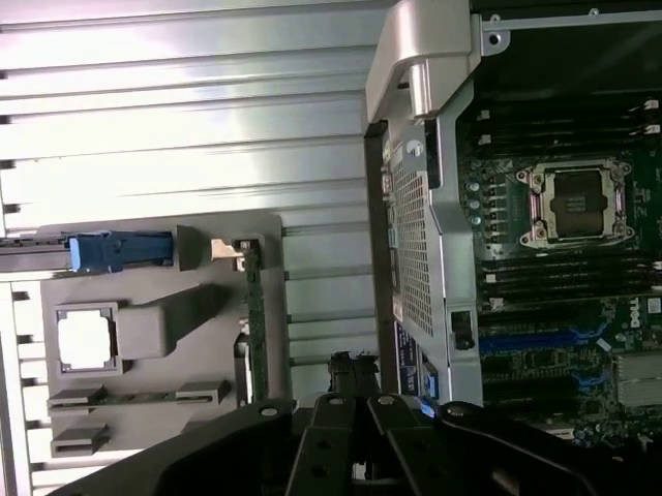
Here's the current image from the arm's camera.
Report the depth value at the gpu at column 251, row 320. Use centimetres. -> That's 29.1 centimetres.
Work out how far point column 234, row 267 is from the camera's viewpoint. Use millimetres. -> 320 millimetres from the camera.
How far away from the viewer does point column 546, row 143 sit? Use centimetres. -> Point column 546, row 143 sits about 34.8 centimetres away.
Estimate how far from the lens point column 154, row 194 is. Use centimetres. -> Roughly 36.7 centimetres.
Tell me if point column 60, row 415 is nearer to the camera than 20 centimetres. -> No
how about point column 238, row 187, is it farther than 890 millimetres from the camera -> No
